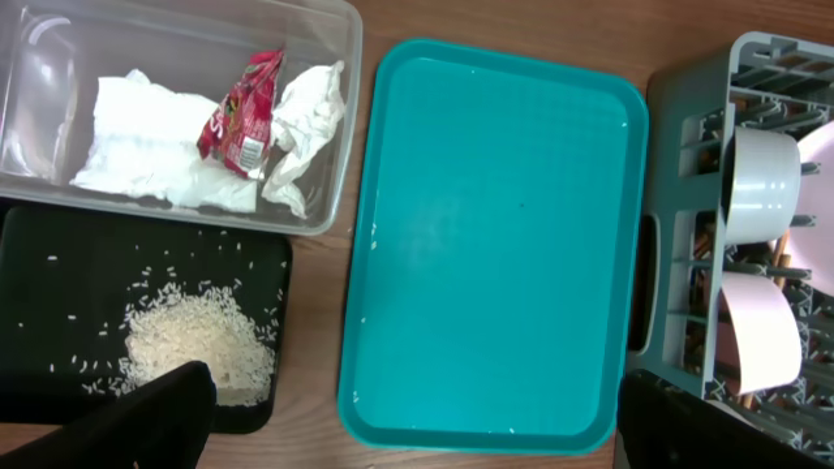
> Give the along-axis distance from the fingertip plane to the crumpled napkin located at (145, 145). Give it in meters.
~0.304 m
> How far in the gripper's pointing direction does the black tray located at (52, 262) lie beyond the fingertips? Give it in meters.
~0.263 m
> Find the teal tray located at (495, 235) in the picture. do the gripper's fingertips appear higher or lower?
lower
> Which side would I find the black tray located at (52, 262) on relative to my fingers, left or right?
left
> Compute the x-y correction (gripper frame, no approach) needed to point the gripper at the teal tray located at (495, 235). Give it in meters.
right by 0.082 m and down by 0.126 m
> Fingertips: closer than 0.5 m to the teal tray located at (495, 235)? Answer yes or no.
yes
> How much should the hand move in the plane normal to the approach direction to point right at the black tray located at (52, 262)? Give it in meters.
left by 0.336 m and down by 0.119 m
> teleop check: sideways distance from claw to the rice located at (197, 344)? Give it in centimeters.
left by 20.9 cm
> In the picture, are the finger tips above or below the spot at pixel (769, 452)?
above
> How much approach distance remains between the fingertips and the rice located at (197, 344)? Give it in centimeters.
~24.0 cm
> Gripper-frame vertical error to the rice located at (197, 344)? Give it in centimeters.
down by 19.4 cm
